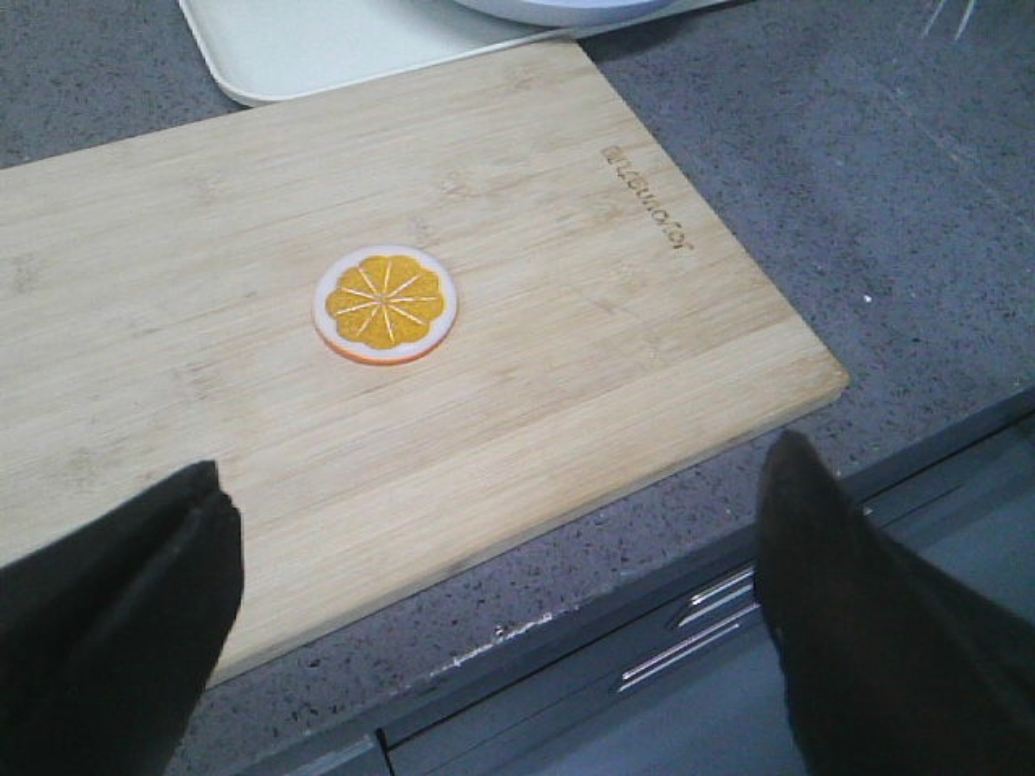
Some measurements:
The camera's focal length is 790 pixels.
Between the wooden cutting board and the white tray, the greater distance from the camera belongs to the white tray.
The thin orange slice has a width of 5.6 centimetres.
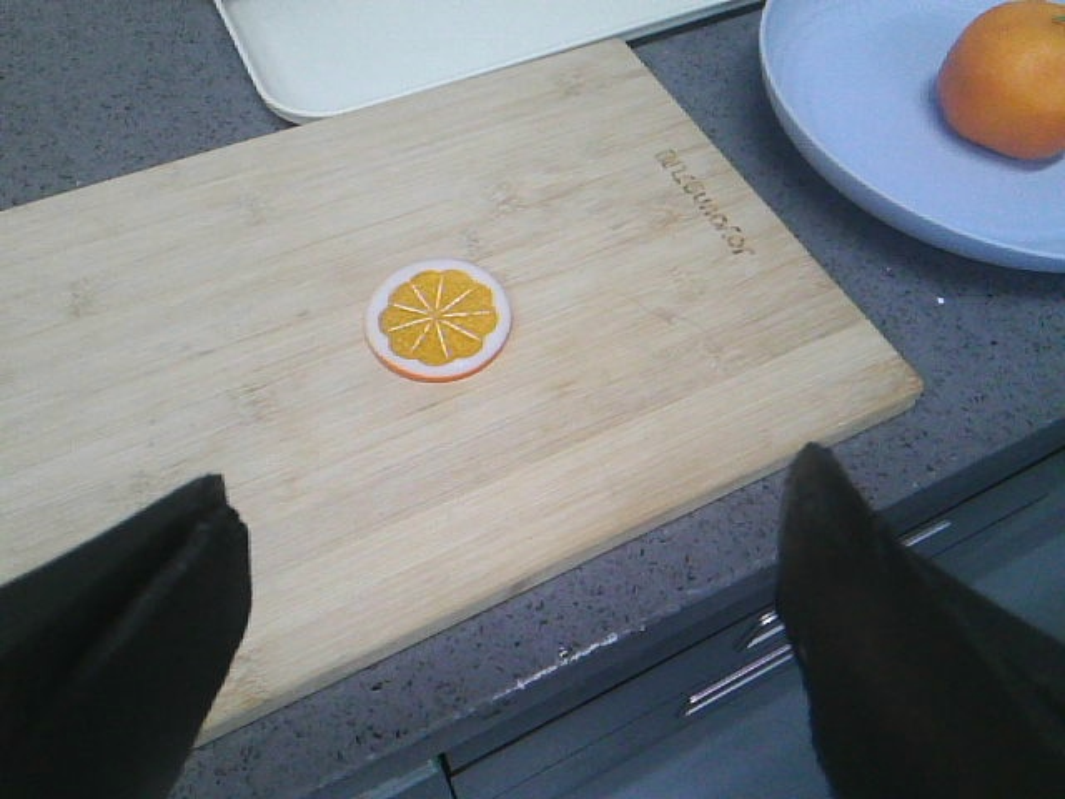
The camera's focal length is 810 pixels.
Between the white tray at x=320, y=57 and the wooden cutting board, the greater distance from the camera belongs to the white tray.
